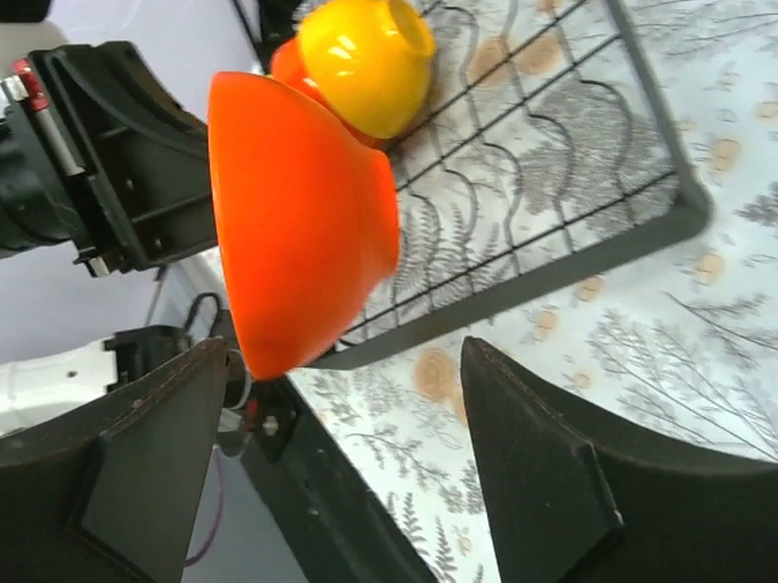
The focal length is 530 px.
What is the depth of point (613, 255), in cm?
26.2
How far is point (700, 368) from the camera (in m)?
0.267
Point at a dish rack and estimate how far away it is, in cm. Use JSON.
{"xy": [543, 174], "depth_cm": 34.9}
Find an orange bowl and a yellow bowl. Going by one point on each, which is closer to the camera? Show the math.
Orange bowl: at (303, 195), depth: about 15.2 cm
Yellow bowl: at (366, 46), depth: about 35.5 cm
Depths: 15.2 < 35.5
Closer: orange bowl
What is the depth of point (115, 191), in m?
0.228
